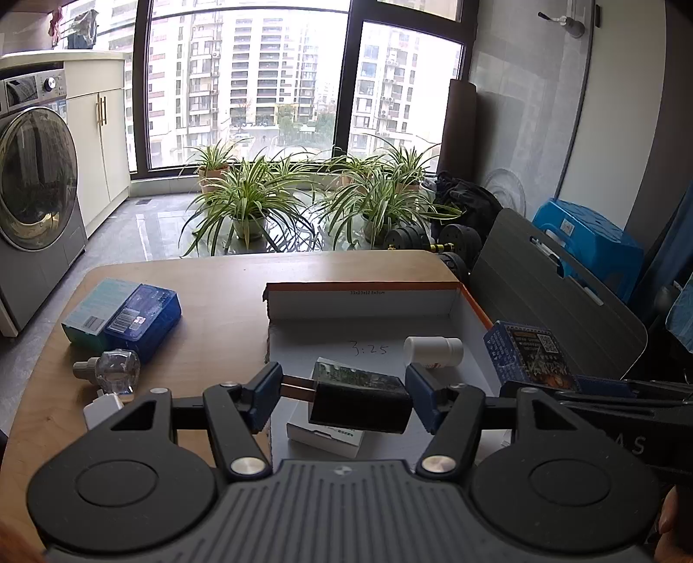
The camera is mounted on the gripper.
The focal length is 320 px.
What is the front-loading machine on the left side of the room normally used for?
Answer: It is normally used for washing clothes and other laundry.
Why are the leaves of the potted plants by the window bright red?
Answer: The leaves aren't red; the potted plants by the window have green leaves.
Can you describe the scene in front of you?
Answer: Your gripper is holding a small dark object above an open box on a wooden table, with a few small boxes and a clear container off to the left. Behind the table are leafy potted plants in front of large windows that look out on tall apartment buildings. A front-loading washing machine and white cabinets stand on the left side of the room.
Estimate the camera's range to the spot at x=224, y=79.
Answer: approximately 1.385 m
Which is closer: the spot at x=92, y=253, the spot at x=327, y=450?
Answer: the spot at x=327, y=450
